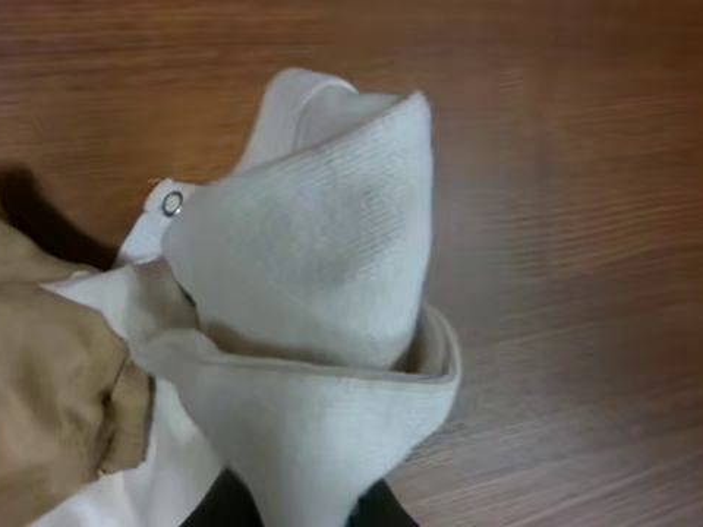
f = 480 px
(1) For the log: distance between pixel (232, 98) and pixel (167, 95)?
A. 2.3 centimetres
B. 0.4 centimetres
C. 0.7 centimetres
D. 1.2 centimetres
Solution: A.
(2) For the log: distance between pixel (629, 328) and pixel (12, 315)?
A. 14.7 centimetres
B. 27.7 centimetres
C. 52.3 centimetres
Solution: B.
(3) For the log: distance between pixel (623, 283) and pixel (454, 469)?
A. 12.8 centimetres
B. 25.6 centimetres
Solution: A.
(4) How far into the scene is pixel (623, 283), counting from the camera?
A. 25.5 centimetres
B. 12.0 centimetres
Solution: A.
(5) Looking at this photo, what's the depth of pixel (629, 328)?
A. 26.0 centimetres
B. 51.4 centimetres
Solution: A.
